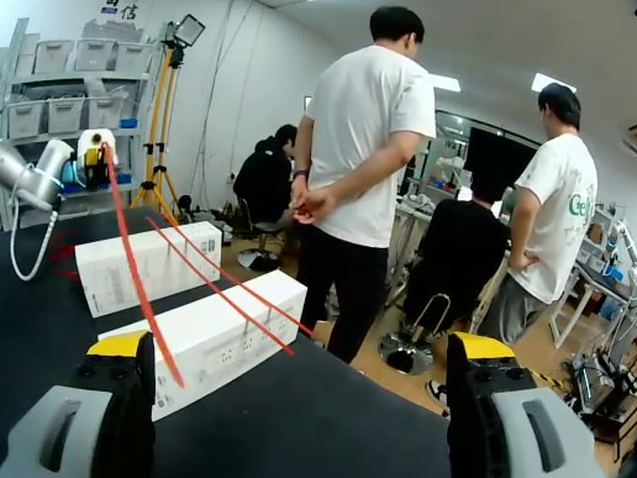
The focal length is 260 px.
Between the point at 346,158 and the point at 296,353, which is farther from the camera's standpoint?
the point at 346,158

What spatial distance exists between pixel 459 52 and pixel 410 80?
2.888 m

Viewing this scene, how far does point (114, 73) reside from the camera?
1074 mm

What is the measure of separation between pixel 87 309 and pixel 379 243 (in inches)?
31.36

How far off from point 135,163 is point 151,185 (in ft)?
1.694

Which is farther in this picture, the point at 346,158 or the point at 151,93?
the point at 151,93

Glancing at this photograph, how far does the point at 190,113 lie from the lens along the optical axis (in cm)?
219.2

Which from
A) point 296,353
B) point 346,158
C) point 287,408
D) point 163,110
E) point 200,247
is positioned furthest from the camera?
point 163,110

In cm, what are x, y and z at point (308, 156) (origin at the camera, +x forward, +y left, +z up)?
(90.0, 3.6, 29.6)

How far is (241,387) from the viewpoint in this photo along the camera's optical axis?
299 millimetres

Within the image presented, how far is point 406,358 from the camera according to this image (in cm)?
140.9

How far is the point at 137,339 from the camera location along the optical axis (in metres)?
0.084

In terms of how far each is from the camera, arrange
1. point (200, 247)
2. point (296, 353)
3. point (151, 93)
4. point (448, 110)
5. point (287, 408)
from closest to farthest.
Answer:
1. point (287, 408)
2. point (296, 353)
3. point (200, 247)
4. point (151, 93)
5. point (448, 110)

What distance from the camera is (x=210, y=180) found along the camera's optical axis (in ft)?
8.985

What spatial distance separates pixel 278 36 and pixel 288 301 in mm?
3457

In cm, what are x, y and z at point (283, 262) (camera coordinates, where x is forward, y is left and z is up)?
(209.4, 28.4, -19.1)

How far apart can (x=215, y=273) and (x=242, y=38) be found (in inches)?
116.03

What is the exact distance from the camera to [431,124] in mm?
636

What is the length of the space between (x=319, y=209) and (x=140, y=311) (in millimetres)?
572

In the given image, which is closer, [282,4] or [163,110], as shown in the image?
[163,110]

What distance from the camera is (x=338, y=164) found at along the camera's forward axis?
0.789 m

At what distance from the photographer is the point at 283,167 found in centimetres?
163.7

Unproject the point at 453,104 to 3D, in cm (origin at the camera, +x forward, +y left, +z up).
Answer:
(442.1, -291.3, 277.1)
